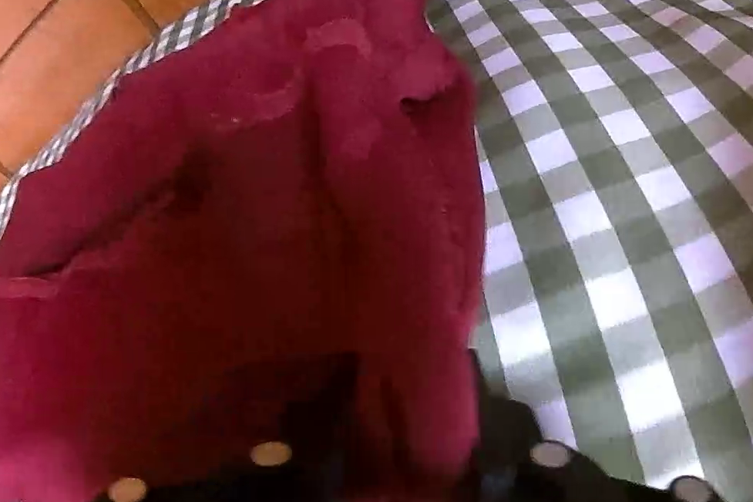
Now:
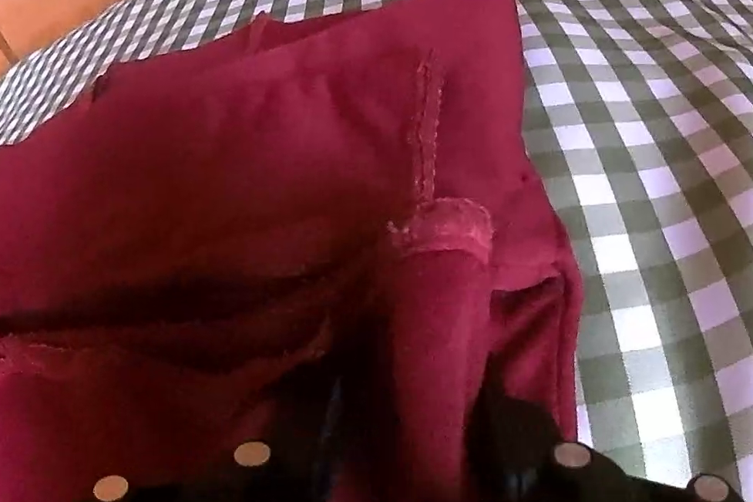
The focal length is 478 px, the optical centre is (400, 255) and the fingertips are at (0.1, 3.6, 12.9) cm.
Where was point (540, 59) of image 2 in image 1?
[525, 101]
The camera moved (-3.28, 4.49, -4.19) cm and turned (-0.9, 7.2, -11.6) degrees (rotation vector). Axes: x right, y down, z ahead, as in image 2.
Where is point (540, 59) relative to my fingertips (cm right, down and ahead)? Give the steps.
Same point in image 1: (525, 101)
Lens distortion: too large to triangulate
Depth by eye ≈ 22.1 cm
Right of the camera ≈ 7.1 cm
Down from the camera ≈ -10.0 cm
Offset = (right, down, depth) - fingertips = (7.1, -10.0, 22.1) - (0.1, 3.6, 12.9) = (7.0, -13.6, 9.2) cm
Between the fingers? no
